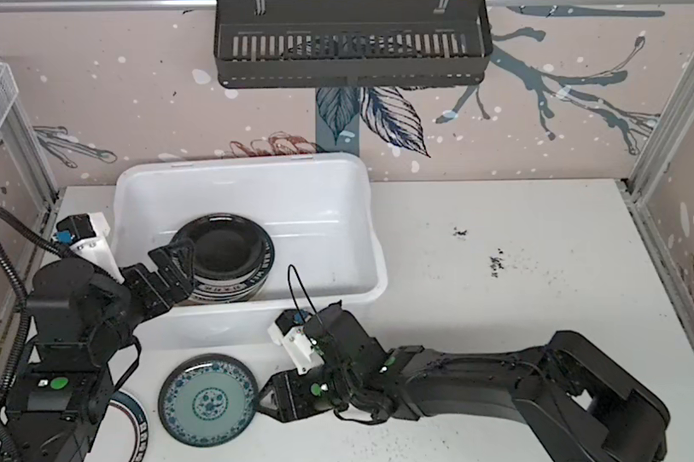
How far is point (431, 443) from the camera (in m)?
0.90
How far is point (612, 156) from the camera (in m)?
1.25
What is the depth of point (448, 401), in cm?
65.5
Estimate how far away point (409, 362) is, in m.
0.71
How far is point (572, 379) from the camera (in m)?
0.58
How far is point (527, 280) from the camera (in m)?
1.12
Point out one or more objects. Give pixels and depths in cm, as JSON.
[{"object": "teal patterned small plate", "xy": [207, 399], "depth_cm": 95.1}, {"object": "black plate", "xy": [236, 239], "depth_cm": 111.4}]
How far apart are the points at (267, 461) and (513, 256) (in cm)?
57.8
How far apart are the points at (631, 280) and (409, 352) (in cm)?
59.1
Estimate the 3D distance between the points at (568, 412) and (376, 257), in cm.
46.2
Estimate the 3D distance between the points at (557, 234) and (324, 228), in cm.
44.1
